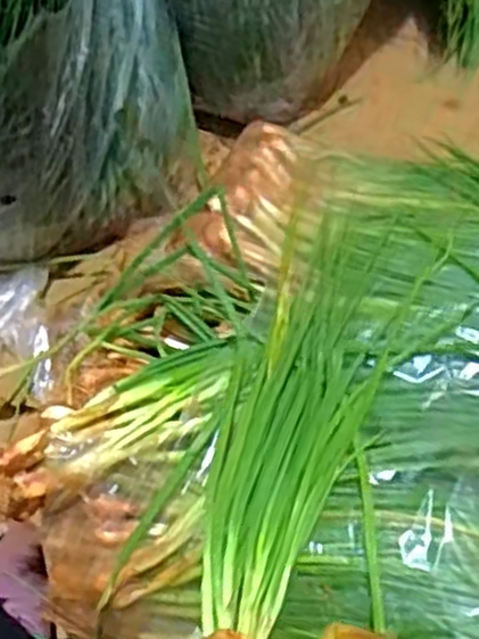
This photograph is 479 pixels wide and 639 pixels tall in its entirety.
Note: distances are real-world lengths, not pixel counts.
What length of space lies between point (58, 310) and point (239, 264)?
340 mm

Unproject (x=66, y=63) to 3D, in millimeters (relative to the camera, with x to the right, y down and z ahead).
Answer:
(-157, -226, 726)

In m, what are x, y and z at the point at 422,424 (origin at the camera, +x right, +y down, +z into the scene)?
(0.122, 0.074, 0.554)

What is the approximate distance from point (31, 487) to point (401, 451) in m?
0.253

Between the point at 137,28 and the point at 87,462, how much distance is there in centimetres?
47.5

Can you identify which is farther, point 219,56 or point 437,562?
point 219,56

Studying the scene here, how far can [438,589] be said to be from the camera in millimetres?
496

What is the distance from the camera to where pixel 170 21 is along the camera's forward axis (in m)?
0.863

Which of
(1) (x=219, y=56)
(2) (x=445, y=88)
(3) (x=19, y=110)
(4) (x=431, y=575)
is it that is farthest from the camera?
(2) (x=445, y=88)

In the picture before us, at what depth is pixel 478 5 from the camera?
1071mm

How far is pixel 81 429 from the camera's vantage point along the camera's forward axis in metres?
0.558

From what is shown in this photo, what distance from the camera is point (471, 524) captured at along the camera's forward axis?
508 millimetres

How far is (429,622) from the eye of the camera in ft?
1.629

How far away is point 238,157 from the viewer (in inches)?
28.96

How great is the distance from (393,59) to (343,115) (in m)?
0.100

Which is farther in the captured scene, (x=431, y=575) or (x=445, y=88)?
(x=445, y=88)

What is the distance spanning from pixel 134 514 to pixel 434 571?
206 mm

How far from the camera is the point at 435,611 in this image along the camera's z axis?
0.495 m

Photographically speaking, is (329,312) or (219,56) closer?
(329,312)

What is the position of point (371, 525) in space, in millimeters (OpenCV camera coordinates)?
(84, 134, 511)

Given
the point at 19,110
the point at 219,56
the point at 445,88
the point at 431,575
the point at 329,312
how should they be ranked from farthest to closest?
the point at 445,88 → the point at 219,56 → the point at 19,110 → the point at 329,312 → the point at 431,575

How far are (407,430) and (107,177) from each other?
47.3 centimetres

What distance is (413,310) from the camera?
0.604 metres
